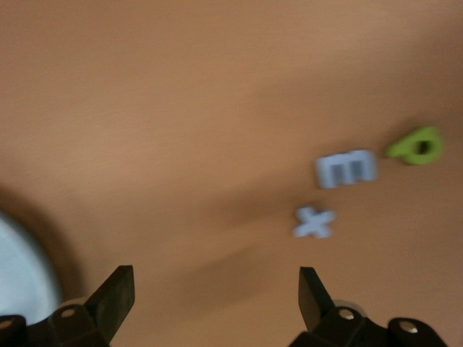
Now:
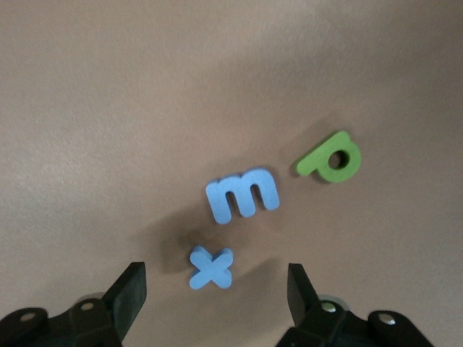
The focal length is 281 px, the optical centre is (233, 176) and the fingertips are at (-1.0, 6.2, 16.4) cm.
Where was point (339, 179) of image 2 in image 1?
[422, 162]
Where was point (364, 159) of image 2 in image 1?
[445, 149]
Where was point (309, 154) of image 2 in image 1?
[397, 142]
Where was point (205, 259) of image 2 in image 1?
[309, 214]
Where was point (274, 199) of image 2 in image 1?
[370, 172]
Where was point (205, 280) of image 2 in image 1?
[307, 231]
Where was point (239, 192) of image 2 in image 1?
[344, 165]
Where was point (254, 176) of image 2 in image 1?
[355, 154]
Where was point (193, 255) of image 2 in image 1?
[298, 210]
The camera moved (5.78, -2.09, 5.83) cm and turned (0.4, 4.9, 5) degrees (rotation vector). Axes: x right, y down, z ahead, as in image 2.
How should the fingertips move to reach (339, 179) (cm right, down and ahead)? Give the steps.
In image 1: (422, 162)
Lens distortion: small
With the camera's turn undone = (422, 162) rotated by (-0.4, -4.9, -5) degrees = (387, 150)
Parallax in x = 387 - 339 = 48 px
Pixels from centre = 387 - 233 = 154 px
Depth = (focal length * move right - pixels from centre * move ahead) / parallax = (281 * 5.78 - 154 * 5.83) / 48 = (1624.18 - 897.82) / 48 = 726.36 / 48 = 15.1 cm
Right of the camera = (x - centre x) * depth / focal length = (339 - 233) * 15.1 / 281 = 5.7 cm
Down from the camera = (y - centre y) * depth / focal length = (179 - 176) * 15.1 / 281 = 0.2 cm
From the fingertips = (right, down, depth) - fingertips = (5.7, 0.2, 15.1) - (-1.0, 6.2, 16.4) = (6.7, -6.0, -1.3) cm
Between the fingers? no
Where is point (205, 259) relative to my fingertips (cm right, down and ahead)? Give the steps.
In image 1: (309, 214)
Lens distortion: small
With the camera's turn undone = (309, 214) rotated by (-0.4, -4.9, -5) degrees = (287, 210)
Parallax in x = 287 - 205 = 82 px
Pixels from centre = 287 - 233 = 54 px
Depth = (focal length * move right - pixels from centre * move ahead) / parallax = (281 * 5.78 - 54 * 5.83) / 82 = (1624.18 - 314.82) / 82 = 1309.36 / 82 = 16.0 cm
Right of the camera = (x - centre x) * depth / focal length = (205 - 233) * 16.0 / 281 = -1.6 cm
Down from the camera = (y - centre y) * depth / focal length = (259 - 176) * 16.0 / 281 = 4.7 cm
From the fingertips = (right, down, depth) - fingertips = (-1.6, 4.7, 16.0) - (-1.0, 6.2, 16.4) = (-0.6, -1.5, -0.4) cm
Between the fingers? maybe
